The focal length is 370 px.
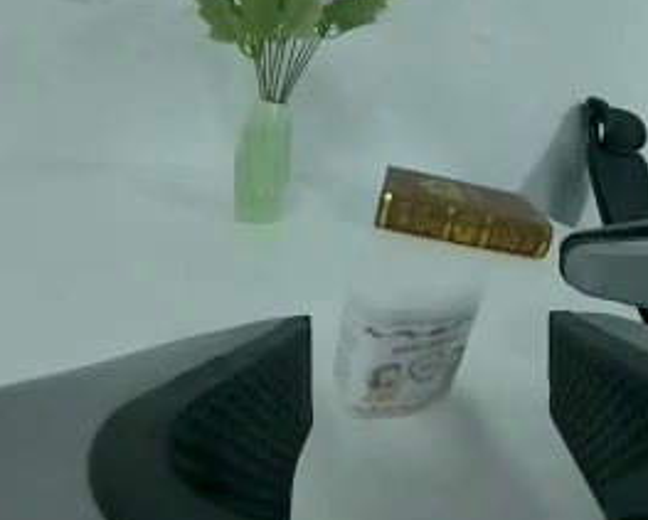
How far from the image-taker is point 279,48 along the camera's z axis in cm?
31.9

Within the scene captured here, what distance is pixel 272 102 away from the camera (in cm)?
36.2

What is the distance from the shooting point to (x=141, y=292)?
11.22 inches

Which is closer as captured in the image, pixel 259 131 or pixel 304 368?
pixel 304 368

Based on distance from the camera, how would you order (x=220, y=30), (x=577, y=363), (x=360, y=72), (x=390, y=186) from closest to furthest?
(x=577, y=363) → (x=220, y=30) → (x=390, y=186) → (x=360, y=72)

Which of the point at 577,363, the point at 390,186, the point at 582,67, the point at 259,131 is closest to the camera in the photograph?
the point at 577,363

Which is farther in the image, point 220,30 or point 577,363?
point 220,30

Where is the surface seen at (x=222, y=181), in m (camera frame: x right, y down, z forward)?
(-0.136, -0.099, 0.501)

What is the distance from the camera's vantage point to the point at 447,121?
690 millimetres

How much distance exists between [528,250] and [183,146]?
482mm

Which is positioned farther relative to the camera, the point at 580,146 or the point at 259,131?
the point at 580,146

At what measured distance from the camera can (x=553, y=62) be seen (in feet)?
2.504

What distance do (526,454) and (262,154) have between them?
1.081ft

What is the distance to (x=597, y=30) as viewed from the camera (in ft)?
2.623

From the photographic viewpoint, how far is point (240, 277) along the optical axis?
0.328 m

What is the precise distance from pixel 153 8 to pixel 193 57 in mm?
80

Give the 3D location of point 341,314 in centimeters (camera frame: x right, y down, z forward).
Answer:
(1.3, 4.3, 30.5)

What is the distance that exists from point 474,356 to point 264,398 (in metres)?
0.228

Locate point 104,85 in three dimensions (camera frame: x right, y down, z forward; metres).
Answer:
(-0.283, -0.193, 0.421)

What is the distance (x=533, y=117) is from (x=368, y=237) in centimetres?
70.8

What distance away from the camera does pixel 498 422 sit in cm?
21.5

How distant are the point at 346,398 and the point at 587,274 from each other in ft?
0.449

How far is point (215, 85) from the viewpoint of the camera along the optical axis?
47.5cm
